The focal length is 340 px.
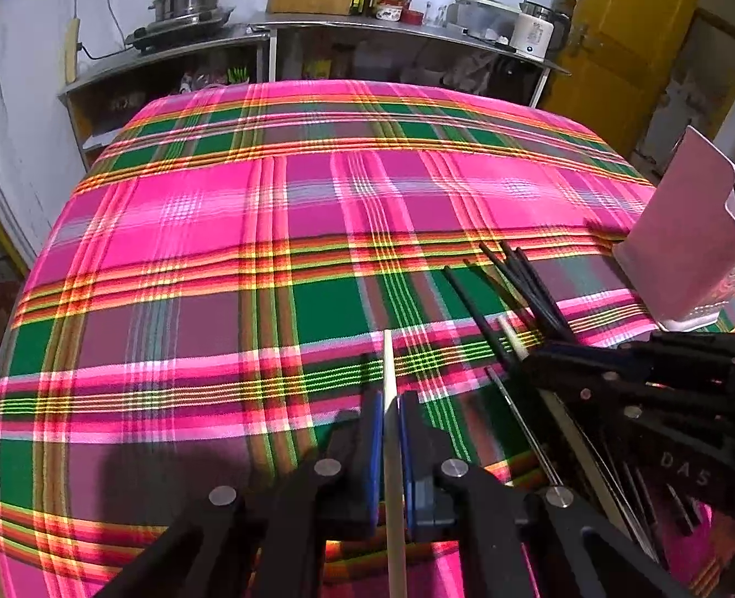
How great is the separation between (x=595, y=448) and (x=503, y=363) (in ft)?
0.221

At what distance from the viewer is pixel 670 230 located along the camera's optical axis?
180mm

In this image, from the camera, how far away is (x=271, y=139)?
275 millimetres

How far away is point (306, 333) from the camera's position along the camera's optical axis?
0.531 feet

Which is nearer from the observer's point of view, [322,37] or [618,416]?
[618,416]

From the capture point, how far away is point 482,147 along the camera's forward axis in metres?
0.309

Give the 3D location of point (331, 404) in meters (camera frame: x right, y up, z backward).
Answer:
(-0.016, -0.045, -0.142)

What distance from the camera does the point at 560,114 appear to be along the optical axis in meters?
1.223

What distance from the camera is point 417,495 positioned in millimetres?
70

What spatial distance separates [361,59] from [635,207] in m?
1.268

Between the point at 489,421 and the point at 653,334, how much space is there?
103mm

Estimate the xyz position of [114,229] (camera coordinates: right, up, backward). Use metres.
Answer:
(-0.182, 0.051, -0.189)

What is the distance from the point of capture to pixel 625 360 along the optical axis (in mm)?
120

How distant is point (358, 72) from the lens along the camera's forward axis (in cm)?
119.6

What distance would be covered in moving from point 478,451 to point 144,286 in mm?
195

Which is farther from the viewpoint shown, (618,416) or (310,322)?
(310,322)

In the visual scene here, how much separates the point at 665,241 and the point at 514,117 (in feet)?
1.090

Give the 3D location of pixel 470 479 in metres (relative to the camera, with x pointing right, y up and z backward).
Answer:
(0.024, -0.043, -0.071)

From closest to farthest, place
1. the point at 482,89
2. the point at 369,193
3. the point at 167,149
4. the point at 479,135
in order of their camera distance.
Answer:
the point at 369,193, the point at 167,149, the point at 479,135, the point at 482,89

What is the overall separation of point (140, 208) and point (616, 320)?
352mm

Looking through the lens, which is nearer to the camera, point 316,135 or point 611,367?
point 611,367

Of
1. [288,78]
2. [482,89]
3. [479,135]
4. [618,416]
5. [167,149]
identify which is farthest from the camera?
[482,89]

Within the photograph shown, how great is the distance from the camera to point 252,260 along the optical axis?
184mm
